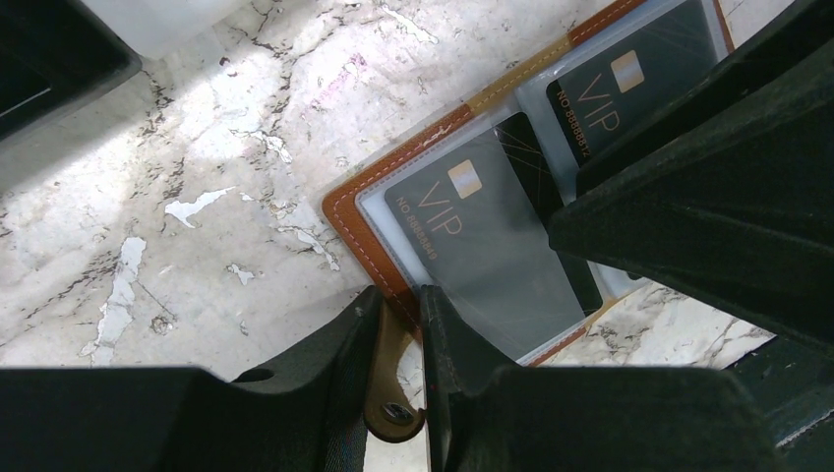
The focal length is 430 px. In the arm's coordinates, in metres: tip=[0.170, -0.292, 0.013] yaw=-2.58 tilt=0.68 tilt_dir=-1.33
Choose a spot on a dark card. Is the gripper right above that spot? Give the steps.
Dark card: pixel (652, 66)
Spot straight below the gripper: (399, 293)
Offset right in the image ≈ 0.087 m
Offset up in the image ≈ 0.078 m
Image right, in the arm's axes = (cos(yaw), sin(yaw)) = (cos(-2.58), sin(-2.58)) = (-0.846, -0.533)
Image up, in the arm's axes = (-sin(yaw), cos(yaw)) = (0.533, -0.846)
Move = offset right * image right + offset up * image up = 0.087 * (-0.846, -0.533) + 0.078 * (0.533, -0.846) = (-0.032, -0.112) m
New position = tip + move = (0.170, -0.292) + (-0.032, -0.112) = (0.138, -0.404) m
Distance to move = sqrt((-0.032)^2 + (-0.112)^2) = 0.116 m
Lined up (within 0.02 m)? 0.116 >= 0.02, so no
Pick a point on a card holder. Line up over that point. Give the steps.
Card holder: pixel (494, 152)
Spot straight below the gripper: (399, 293)
Offset right in the image ≈ 0.032 m
Offset up in the image ≈ 0.049 m
Image right, in the arm's axes = (cos(yaw), sin(yaw)) = (cos(-2.58), sin(-2.58)) = (-0.846, -0.533)
Image up, in the arm's axes = (-sin(yaw), cos(yaw)) = (0.533, -0.846)
Move = offset right * image right + offset up * image up = 0.032 * (-0.846, -0.533) + 0.049 * (0.533, -0.846) = (-0.001, -0.059) m
New position = tip + move = (0.170, -0.292) + (-0.001, -0.059) = (0.169, -0.351) m
Distance to move = sqrt((-0.001)^2 + (-0.059)^2) = 0.059 m
Lined up before the move (within 0.02 m)? 0.059 >= 0.02, so no
